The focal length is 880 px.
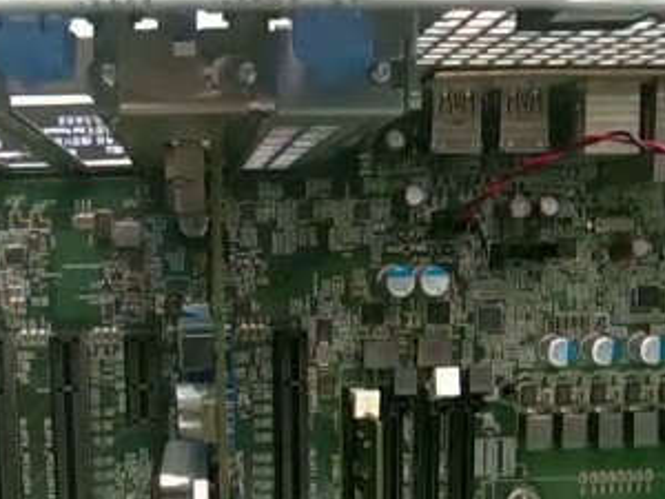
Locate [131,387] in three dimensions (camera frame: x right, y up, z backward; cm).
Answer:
(-5.5, -3.8, -23.3)

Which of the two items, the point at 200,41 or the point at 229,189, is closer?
the point at 200,41

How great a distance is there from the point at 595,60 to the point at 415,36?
0.295 feet

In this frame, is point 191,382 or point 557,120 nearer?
point 191,382

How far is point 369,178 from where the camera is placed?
248mm

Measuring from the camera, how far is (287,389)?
24.0cm

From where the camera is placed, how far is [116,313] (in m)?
0.238

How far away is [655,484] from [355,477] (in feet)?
0.294

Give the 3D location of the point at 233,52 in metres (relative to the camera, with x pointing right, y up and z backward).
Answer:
(-0.015, 0.029, -0.133)

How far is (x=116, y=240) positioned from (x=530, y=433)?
5.07 inches

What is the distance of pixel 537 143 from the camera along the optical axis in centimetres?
24.1

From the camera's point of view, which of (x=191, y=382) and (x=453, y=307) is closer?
(x=191, y=382)

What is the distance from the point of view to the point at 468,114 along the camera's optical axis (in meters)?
0.237

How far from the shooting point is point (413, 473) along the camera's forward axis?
249 millimetres

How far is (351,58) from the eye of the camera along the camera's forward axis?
0.128m

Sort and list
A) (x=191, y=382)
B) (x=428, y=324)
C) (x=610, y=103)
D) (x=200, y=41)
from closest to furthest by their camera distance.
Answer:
(x=200, y=41) < (x=191, y=382) < (x=610, y=103) < (x=428, y=324)

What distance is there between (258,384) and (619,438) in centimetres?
10.3

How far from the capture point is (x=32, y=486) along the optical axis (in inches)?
9.17

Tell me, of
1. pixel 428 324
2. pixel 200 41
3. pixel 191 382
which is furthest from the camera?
pixel 428 324

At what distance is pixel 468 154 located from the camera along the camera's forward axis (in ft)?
0.784

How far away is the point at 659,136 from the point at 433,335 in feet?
0.250

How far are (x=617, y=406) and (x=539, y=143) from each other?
0.081 m

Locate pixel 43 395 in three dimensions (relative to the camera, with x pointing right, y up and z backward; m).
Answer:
(-0.081, -0.041, -0.234)
